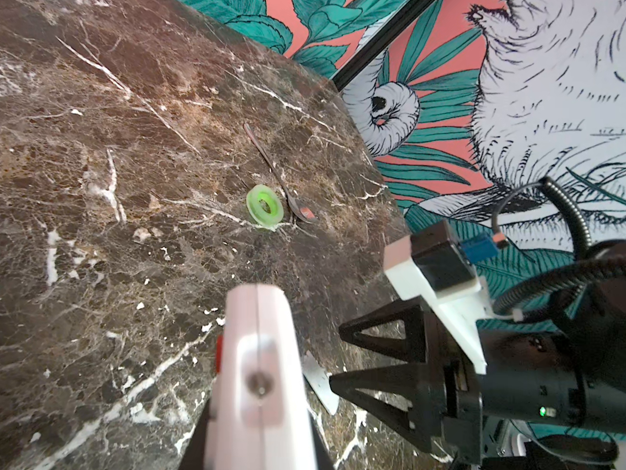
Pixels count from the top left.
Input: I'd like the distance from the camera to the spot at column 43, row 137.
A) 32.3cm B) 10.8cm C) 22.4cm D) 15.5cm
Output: C
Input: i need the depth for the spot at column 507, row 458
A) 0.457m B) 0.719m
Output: A
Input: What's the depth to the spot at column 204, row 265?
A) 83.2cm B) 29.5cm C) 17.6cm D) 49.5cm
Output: B
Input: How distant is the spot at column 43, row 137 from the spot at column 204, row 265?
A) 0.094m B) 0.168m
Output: B
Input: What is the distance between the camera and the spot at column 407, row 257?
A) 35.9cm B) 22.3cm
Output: B
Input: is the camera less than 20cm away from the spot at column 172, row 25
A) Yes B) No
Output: B
